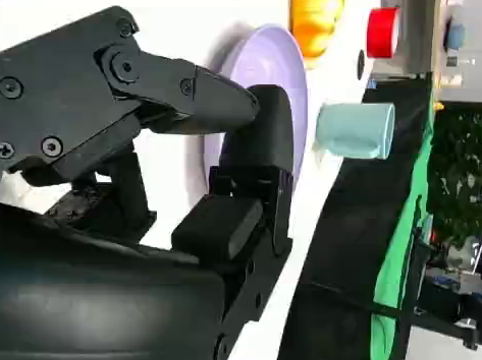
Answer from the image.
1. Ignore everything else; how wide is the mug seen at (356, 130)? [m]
0.077
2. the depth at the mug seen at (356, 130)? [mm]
538
